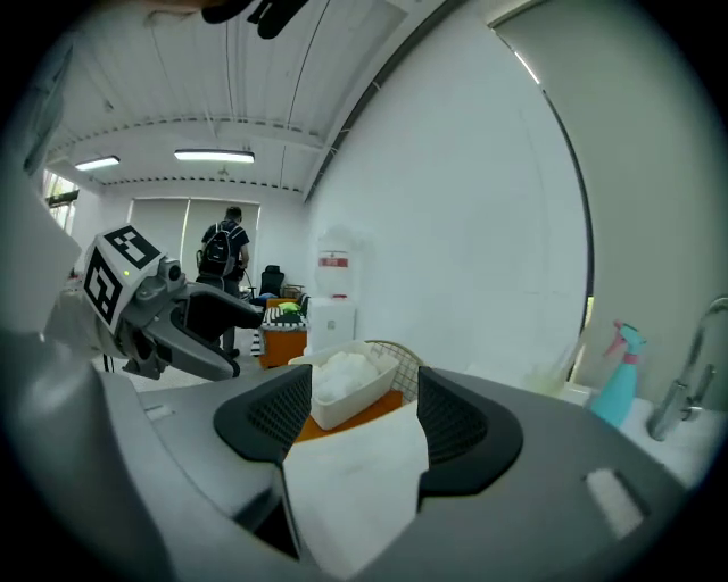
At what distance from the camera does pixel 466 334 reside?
1.513 ft

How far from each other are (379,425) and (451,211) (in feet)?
2.05

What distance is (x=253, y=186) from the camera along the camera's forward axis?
2880 millimetres

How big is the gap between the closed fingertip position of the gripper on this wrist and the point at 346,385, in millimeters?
438

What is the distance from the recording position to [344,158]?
1.57 m

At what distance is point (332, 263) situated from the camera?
101.7 centimetres

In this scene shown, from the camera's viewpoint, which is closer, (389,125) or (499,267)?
(499,267)

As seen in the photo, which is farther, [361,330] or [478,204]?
[361,330]

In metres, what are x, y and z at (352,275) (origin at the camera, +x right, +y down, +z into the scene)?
(-0.093, -0.051, 1.090)

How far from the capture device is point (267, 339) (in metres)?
1.27

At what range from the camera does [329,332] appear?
3.243 feet

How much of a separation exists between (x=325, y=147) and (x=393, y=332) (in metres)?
2.19

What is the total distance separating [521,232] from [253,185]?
4187mm

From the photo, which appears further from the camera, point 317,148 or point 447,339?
point 317,148

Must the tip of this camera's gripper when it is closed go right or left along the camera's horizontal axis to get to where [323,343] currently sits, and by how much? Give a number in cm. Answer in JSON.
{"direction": "left", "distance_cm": 25.1}

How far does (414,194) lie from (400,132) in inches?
18.39

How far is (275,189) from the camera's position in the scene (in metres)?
3.08

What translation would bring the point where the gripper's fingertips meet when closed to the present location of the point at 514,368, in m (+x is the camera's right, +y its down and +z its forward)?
(0.378, 0.162, 0.216)

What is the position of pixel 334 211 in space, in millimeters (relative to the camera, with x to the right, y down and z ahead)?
(-318, -723, 1638)

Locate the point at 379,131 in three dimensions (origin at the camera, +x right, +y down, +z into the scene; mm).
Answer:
(91, -1077, 972)

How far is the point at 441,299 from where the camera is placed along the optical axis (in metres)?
0.55

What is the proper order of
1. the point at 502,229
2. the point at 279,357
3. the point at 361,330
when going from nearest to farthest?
the point at 502,229 → the point at 361,330 → the point at 279,357

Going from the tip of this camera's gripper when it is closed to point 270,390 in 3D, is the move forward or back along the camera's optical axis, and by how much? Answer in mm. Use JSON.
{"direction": "back", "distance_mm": 47}

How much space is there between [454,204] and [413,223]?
7.95 inches

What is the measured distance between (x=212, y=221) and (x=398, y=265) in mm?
4061

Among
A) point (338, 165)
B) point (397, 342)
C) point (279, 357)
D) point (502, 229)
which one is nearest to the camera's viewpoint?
point (502, 229)

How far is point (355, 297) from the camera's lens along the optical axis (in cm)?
111.0
